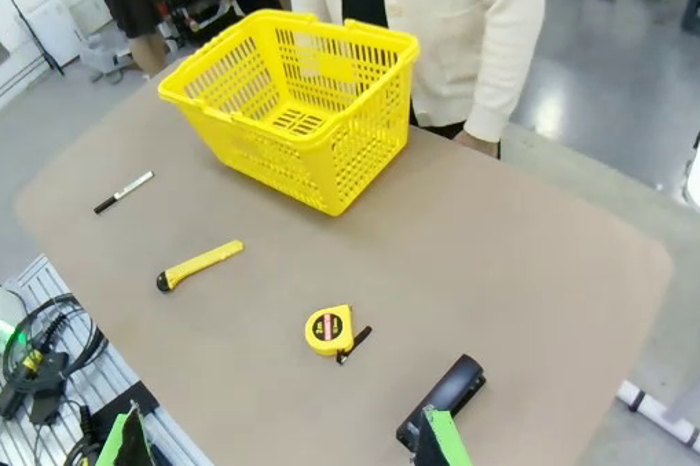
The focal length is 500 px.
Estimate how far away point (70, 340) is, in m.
0.954
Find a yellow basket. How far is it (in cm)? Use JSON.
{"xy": [297, 99], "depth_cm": 90.5}
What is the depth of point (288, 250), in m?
0.728
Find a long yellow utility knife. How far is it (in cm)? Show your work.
Position in the image: (169, 278)
Edges: (157, 286), (237, 241)
Size in the image = sqrt((237 - 157)^2 + (286 - 241)^2) = 92 px
Real size: about 14.0 cm
Distance = focal length * real size / size in the image = 500 * 14.0 / 92 = 76.1 cm
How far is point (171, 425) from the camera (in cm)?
77.8
